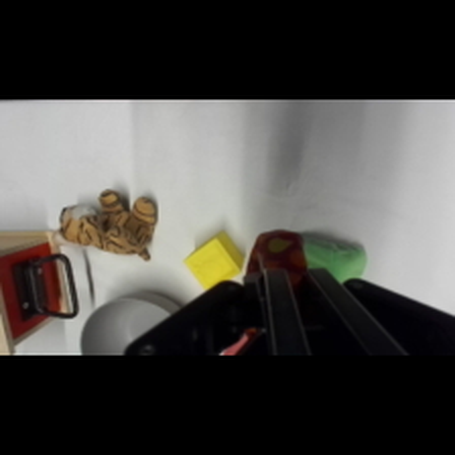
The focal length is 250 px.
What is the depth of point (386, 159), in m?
0.31
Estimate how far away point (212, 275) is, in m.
0.32
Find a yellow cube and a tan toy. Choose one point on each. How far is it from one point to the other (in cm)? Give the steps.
Yellow cube: at (218, 258), depth ≈ 31.5 cm
Tan toy: at (118, 230), depth ≈ 29.7 cm
Gap across the image ≈ 12.5 cm
Depth gap = 31.5 - 29.7 = 1.8 cm
Straight-line distance = √(gap across the image² + depth gap²) = √(12.5² + 1.8²) = 12.6 cm
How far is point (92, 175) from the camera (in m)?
0.37
